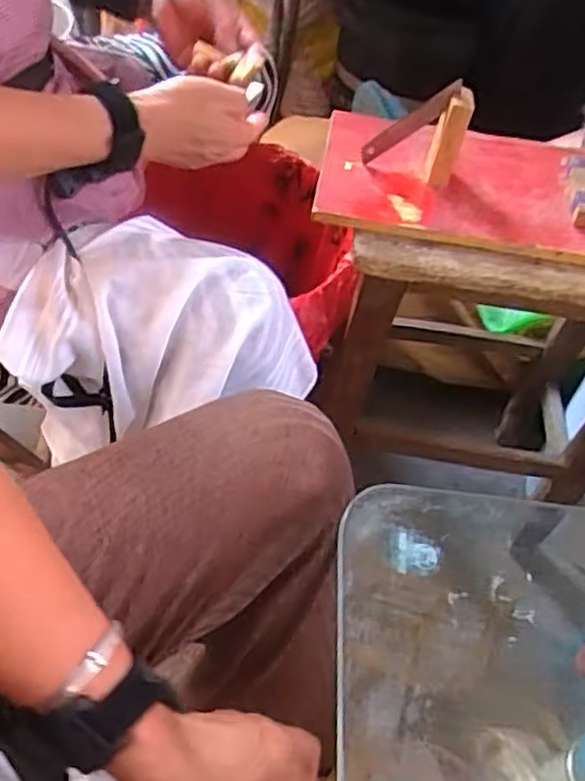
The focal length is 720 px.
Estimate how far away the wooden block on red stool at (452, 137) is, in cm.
61.3
